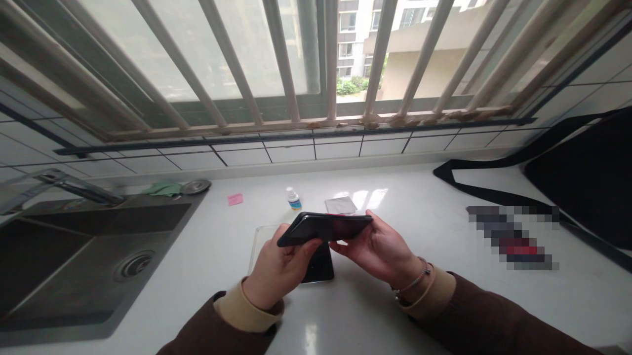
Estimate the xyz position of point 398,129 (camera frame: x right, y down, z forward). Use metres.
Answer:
(0.229, -0.193, 0.466)

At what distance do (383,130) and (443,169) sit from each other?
0.267m

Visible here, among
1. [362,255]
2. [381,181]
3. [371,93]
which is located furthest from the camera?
[381,181]

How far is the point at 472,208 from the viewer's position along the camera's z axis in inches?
15.89

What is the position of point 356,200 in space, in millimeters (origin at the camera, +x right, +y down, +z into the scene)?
(106, 88, 473)

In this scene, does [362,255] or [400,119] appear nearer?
[362,255]

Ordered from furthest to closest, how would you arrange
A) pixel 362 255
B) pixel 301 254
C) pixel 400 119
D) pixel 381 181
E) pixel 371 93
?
1. pixel 381 181
2. pixel 400 119
3. pixel 371 93
4. pixel 362 255
5. pixel 301 254

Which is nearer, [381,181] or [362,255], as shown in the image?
[362,255]

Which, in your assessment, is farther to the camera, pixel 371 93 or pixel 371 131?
pixel 371 131

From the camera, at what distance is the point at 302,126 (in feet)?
1.436

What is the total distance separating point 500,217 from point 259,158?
662 mm

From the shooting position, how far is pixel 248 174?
54.2 centimetres

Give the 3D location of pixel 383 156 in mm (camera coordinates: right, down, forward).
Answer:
(219, -101, 549)

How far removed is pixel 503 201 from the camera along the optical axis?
0.414m

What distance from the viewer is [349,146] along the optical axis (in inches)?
20.04

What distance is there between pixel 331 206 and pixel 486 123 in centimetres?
57.0

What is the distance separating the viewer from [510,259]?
347mm

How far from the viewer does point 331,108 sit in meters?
0.419

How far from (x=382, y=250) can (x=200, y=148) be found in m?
0.573

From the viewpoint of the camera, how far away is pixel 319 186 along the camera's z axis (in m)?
0.529

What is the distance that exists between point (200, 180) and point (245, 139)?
0.886 feet

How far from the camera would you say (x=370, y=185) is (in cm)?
51.1

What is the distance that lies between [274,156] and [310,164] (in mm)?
123
